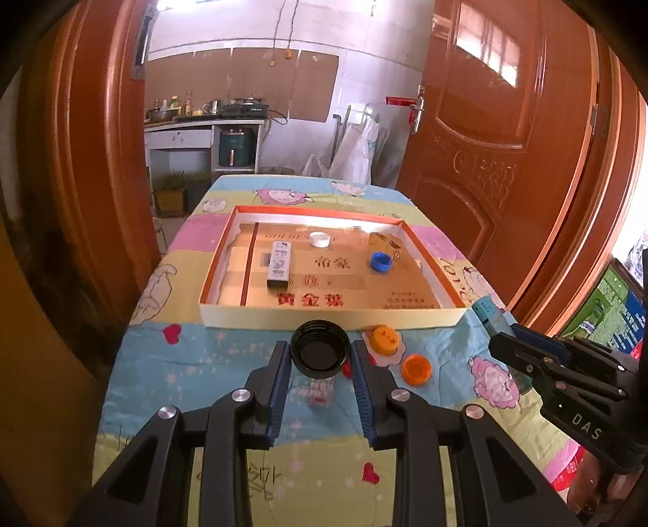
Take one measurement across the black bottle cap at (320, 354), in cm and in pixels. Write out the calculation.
Real size ≈ 3.1 cm
Opposite edges: (320, 320), (320, 379)
Size in pixels = 379 − 320 = 59 px
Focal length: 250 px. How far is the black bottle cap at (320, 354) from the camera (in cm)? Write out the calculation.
Depth = focal length × real size ÷ size in pixels = 250 × 3.1 ÷ 59 = 13.1 cm
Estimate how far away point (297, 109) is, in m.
1.70
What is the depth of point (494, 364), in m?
0.24
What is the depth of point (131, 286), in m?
0.23
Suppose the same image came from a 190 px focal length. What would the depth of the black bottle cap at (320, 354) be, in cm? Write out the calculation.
Depth = focal length × real size ÷ size in pixels = 190 × 3.1 ÷ 59 = 10.0 cm
